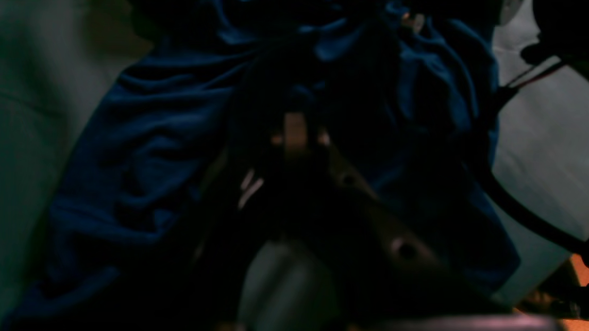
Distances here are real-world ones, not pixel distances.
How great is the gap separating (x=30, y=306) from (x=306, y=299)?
0.166 metres

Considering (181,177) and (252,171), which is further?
(181,177)

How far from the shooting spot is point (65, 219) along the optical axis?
188mm

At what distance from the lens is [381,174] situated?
198 millimetres

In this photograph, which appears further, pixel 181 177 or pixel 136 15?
pixel 136 15

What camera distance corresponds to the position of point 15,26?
0.260m

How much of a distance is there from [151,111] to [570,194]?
0.342 m

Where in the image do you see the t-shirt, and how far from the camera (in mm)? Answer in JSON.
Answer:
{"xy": [152, 142], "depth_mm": 211}

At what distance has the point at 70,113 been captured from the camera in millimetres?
230

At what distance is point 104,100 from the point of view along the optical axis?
224 mm

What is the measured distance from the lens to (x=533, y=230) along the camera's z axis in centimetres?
21.7

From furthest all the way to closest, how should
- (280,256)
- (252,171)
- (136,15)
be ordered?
1. (136,15)
2. (280,256)
3. (252,171)

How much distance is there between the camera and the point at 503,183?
23.0 centimetres

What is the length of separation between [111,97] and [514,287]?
329 millimetres

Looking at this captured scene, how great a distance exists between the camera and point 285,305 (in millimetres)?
188

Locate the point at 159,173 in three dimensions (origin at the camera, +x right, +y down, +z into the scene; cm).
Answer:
(-9.6, 0.6, 20.6)

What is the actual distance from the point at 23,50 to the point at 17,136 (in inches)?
3.51

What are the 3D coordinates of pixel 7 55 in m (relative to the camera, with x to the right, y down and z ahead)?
(-0.251, -0.096, 0.248)
